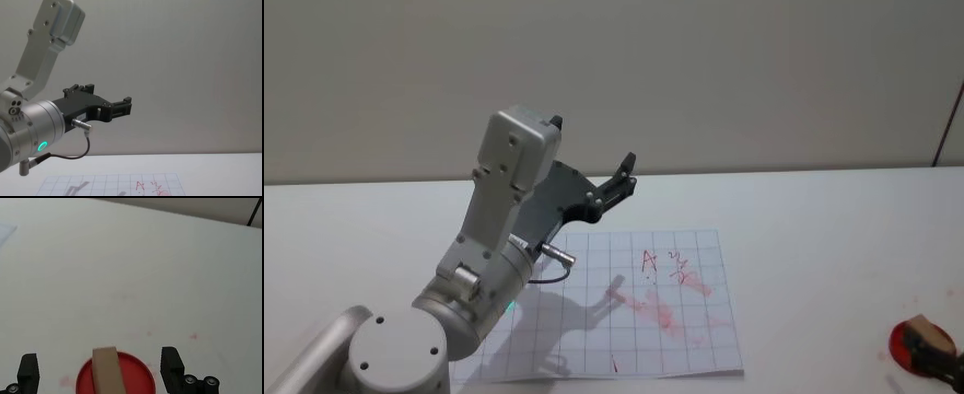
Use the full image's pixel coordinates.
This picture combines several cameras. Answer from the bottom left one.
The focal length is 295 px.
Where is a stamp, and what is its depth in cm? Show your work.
Location: (107, 385)
Opposite edges: (94, 385), (122, 381)
Span in the image = sqrt((122 - 94)^2 + (385 - 381)^2) = 28 px
Actual span ≈ 2.0 cm
Depth = focal length * actual span / span in the image = 295 * 2.0 / 28 = 21.1 cm
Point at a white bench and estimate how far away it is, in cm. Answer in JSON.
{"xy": [77, 254], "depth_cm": 36.1}
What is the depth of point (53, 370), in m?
0.256
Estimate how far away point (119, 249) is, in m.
0.370
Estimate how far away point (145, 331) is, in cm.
29.0
